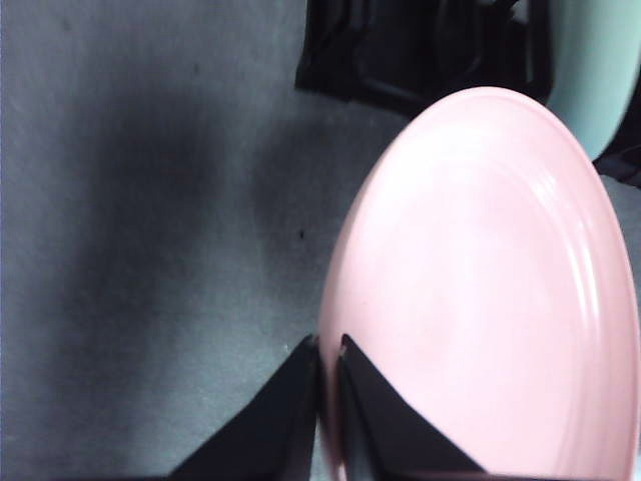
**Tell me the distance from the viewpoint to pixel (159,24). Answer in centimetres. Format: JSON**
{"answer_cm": 27.8}

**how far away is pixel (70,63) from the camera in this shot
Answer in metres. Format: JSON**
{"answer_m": 0.252}

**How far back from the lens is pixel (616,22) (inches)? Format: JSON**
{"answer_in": 9.7}

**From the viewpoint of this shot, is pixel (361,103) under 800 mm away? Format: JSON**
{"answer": true}

